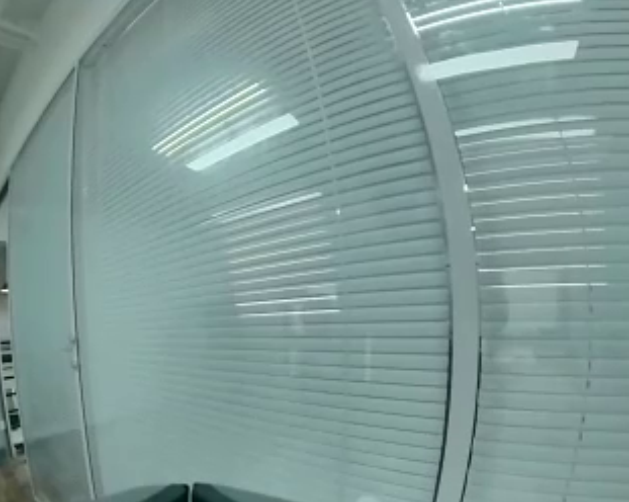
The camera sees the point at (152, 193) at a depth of 704 mm.
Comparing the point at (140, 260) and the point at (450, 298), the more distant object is the point at (140, 260).
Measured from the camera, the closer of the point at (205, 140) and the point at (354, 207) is the point at (354, 207).
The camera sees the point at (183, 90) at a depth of 710 mm.
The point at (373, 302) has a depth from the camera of 474 mm.
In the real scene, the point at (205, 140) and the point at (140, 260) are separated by 330 mm, point to point.
